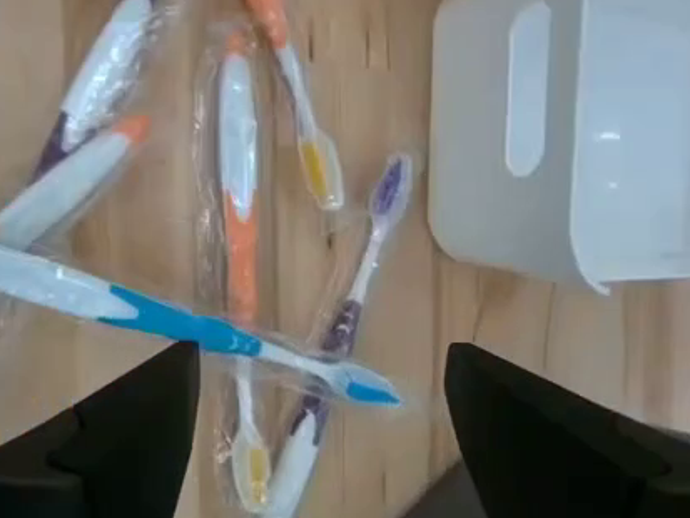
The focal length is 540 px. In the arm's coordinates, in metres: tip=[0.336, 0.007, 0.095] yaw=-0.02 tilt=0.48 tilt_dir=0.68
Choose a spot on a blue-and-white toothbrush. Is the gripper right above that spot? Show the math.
Blue-and-white toothbrush: pixel (141, 309)
Where the gripper would land: (197, 306)
Offset right in the image ≈ -0.025 m
Offset up in the image ≈ 0.002 m
Image right, in the arm's axes = (cos(yaw), sin(yaw)) = (cos(-0.02), sin(-0.02)) = (1.000, -0.020)
Image up, in the arm's axes = (-sin(yaw), cos(yaw)) = (0.020, 1.000)
Move = offset right × image right + offset up × image up = -0.025 × (1.000, -0.020) + 0.002 × (0.020, 1.000) = (-0.025, 0.003) m
Target = tip + move = (0.336, 0.007) + (-0.025, 0.003) = (0.311, 0.010) m
Length of the move = √((-0.025)² + 0.003²) = 0.025 m
Lined up (within 0.02 m)? 0.025 ≥ 0.02, so no
